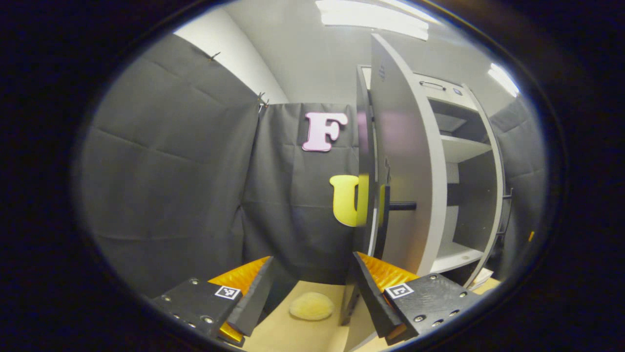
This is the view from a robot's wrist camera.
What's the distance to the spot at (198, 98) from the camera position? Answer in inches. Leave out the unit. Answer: 20.3
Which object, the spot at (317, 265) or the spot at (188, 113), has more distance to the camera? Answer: spot at (317, 265)
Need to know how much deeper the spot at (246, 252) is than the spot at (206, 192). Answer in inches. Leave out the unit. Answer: 6.5
